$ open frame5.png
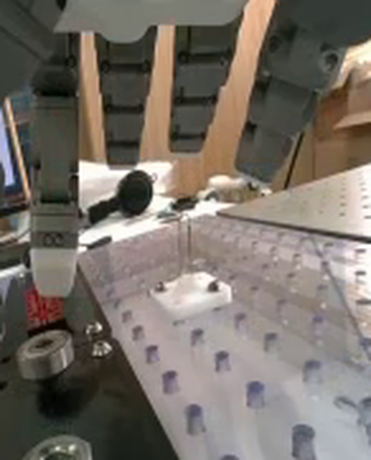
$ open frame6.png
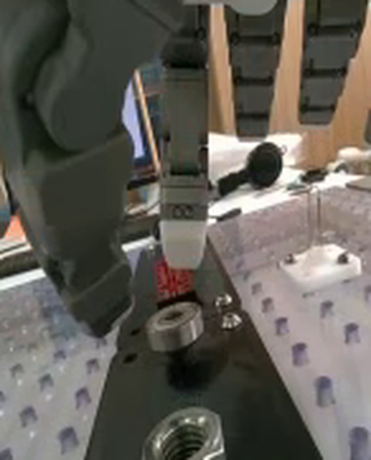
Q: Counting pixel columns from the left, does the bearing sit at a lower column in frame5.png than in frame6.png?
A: yes
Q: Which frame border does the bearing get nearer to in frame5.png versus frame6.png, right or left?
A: left
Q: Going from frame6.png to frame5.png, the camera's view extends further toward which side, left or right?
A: right
